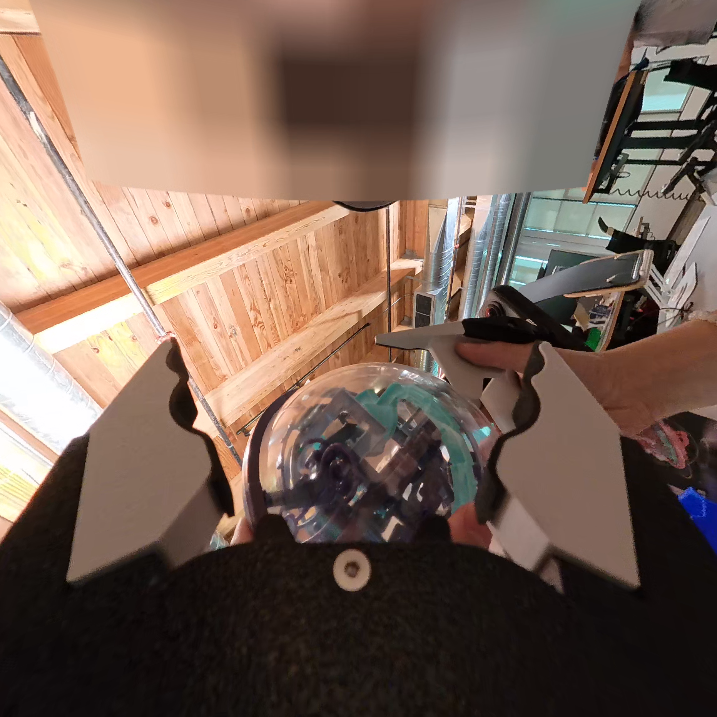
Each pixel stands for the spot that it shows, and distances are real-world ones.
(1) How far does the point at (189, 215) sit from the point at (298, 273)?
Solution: Around 120cm.
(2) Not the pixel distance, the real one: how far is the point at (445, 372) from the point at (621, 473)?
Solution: Around 15cm.
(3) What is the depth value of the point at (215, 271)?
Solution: Around 216cm.
